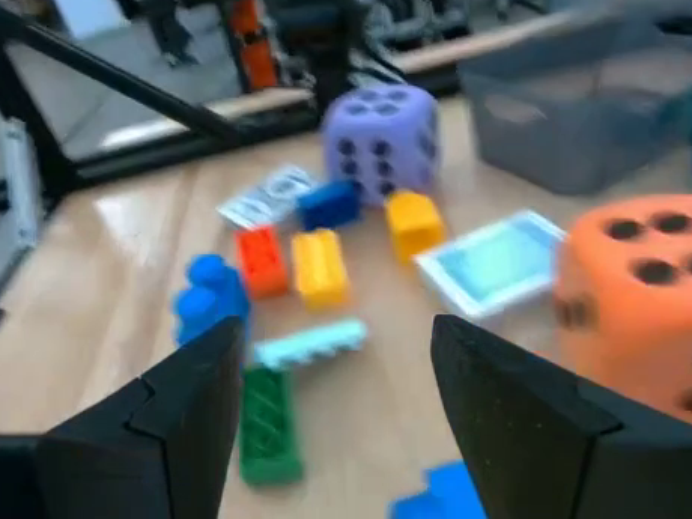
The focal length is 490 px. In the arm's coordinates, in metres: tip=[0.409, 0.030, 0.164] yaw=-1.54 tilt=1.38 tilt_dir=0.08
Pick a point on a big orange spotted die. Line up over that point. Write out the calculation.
Big orange spotted die: pixel (664, 262)
Going straight down, the gripper lands: below the picture
Gap right in the picture ~ 0.129 m
Gap up in the picture ~ 0.083 m
Picture right, in the arm's axes = (cos(yaw), sin(yaw)) = (cos(-1.54), sin(-1.54)) = (0.031, -1.000)
Picture up, in the arm's axes = (-sin(yaw), cos(yaw)) = (1.000, 0.031)
Move = gap right * picture right + gap up * picture up = 0.129 * (0.031, -1.000) + 0.083 * (1.000, 0.031) = (0.087, -0.126) m
Target = tip + move = (0.409, 0.030) + (0.087, -0.126) = (0.496, -0.096) m
Distance to move = sqrt(0.087**2 + (-0.126)**2) = 0.153 m
Lined up before the move (within 0.02 m)? 0.153 >= 0.02, so no
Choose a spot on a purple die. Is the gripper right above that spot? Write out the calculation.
Purple die: pixel (382, 142)
Going straight down, the gripper lands: below the picture
Gap right in the picture ~ 0.045 m
Gap up in the picture ~ 0.282 m
Picture right, in the arm's axes = (cos(yaw), sin(yaw)) = (cos(-1.54), sin(-1.54)) = (0.031, -1.000)
Picture up, in the arm's axes = (-sin(yaw), cos(yaw)) = (1.000, 0.031)
Move = gap right * picture right + gap up * picture up = 0.045 * (0.031, -1.000) + 0.282 * (1.000, 0.031) = (0.283, -0.036) m
Target = tip + move = (0.409, 0.030) + (0.283, -0.036) = (0.692, -0.006) m
Distance to move = sqrt(0.283**2 + (-0.036)**2) = 0.285 m
Lined up (within 0.02 m)? 0.285 >= 0.02, so no
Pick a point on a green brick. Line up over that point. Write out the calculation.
Green brick: pixel (273, 465)
Going straight down, the gripper lands: below the picture
Gap right in the picture ~ -0.056 m
Gap up in the picture ~ 0.064 m
Picture right, in the arm's axes = (cos(yaw), sin(yaw)) = (cos(-1.54), sin(-1.54)) = (0.031, -1.000)
Picture up, in the arm's axes = (-sin(yaw), cos(yaw)) = (1.000, 0.031)
Move = gap right * picture right + gap up * picture up = -0.056 * (0.031, -1.000) + 0.064 * (1.000, 0.031) = (0.062, 0.058) m
Target = tip + move = (0.409, 0.030) + (0.062, 0.058) = (0.471, 0.088) m
Distance to move = sqrt(0.062**2 + 0.058**2) = 0.085 m
Lined up before the move (within 0.02 m)? 0.085 >= 0.02, so no
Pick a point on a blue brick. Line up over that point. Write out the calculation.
Blue brick: pixel (328, 205)
Going straight down, the gripper lands: below the picture
Gap right in the picture ~ -0.008 m
Gap up in the picture ~ 0.279 m
Picture right, in the arm's axes = (cos(yaw), sin(yaw)) = (cos(-1.54), sin(-1.54)) = (0.031, -1.000)
Picture up, in the arm's axes = (-sin(yaw), cos(yaw)) = (1.000, 0.031)
Move = gap right * picture right + gap up * picture up = -0.008 * (0.031, -1.000) + 0.279 * (1.000, 0.031) = (0.279, 0.017) m
Target = tip + move = (0.409, 0.030) + (0.279, 0.017) = (0.688, 0.047) m
Distance to move = sqrt(0.279**2 + 0.017**2) = 0.280 m
Lined up before the move (within 0.02 m)? 0.280 >= 0.02, so no
